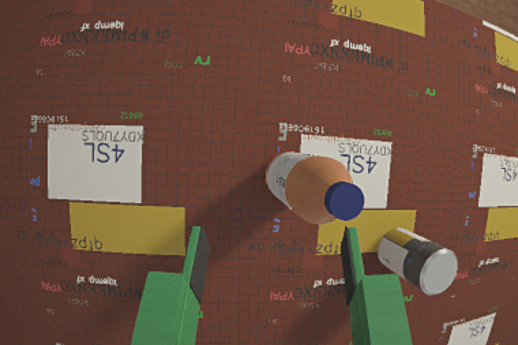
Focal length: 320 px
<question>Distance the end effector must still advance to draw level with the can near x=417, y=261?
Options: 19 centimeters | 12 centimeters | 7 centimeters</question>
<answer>12 centimeters</answer>
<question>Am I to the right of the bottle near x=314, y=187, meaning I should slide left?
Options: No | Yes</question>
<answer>No</answer>
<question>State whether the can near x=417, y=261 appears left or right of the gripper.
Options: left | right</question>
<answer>right</answer>
